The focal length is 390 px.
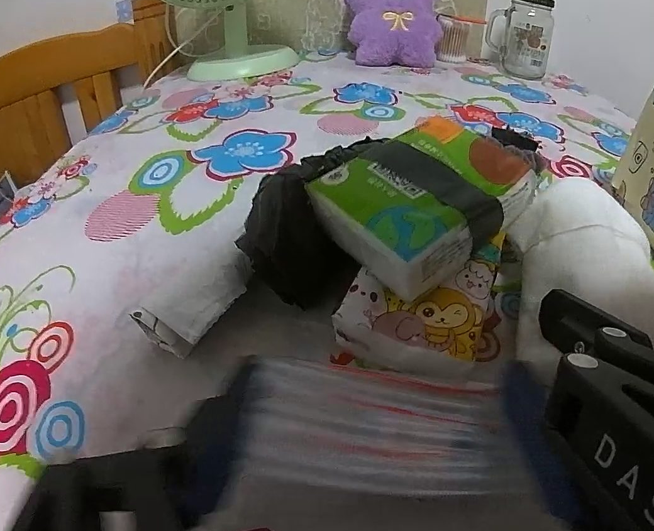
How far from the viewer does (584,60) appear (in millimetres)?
577

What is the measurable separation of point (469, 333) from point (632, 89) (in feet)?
2.918

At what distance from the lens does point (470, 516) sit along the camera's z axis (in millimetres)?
94

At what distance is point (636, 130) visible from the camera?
0.180 metres

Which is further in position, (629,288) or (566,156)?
(566,156)

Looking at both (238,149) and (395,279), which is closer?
(395,279)

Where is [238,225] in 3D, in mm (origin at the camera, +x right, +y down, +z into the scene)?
(-50, -22, 214)

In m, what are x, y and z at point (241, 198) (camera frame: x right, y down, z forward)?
(-0.054, -0.041, 0.234)

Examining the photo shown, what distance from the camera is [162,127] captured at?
34.6cm

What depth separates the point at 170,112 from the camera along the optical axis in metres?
0.383

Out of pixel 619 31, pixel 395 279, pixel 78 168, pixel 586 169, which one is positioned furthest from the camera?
pixel 619 31

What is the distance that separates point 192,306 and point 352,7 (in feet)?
1.798

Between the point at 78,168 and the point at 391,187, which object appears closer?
the point at 391,187

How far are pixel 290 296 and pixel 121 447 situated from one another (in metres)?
0.091

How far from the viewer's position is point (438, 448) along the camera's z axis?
0.092m

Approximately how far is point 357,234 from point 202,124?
285 millimetres

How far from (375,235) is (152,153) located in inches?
10.25

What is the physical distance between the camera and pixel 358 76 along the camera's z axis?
0.452 m

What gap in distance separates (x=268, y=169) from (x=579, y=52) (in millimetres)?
719

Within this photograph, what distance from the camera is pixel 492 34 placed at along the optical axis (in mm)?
504

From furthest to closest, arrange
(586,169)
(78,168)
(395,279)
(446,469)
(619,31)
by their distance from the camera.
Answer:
(619,31) → (78,168) → (586,169) → (395,279) → (446,469)

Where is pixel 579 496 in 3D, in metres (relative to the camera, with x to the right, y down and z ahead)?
(0.042, 0.041, 0.048)

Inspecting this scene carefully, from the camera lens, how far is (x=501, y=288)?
0.167 metres
